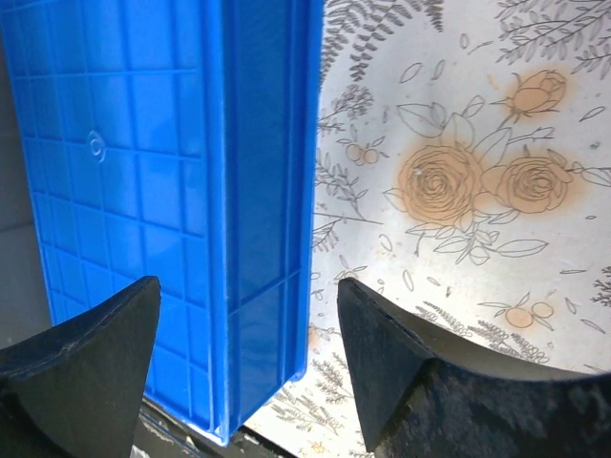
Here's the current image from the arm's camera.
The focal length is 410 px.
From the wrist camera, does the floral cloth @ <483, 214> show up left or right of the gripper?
right
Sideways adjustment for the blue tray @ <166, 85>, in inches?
1.5 in to the left
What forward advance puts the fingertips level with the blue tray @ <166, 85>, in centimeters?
9.6 cm
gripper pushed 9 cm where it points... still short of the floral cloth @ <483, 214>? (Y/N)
N
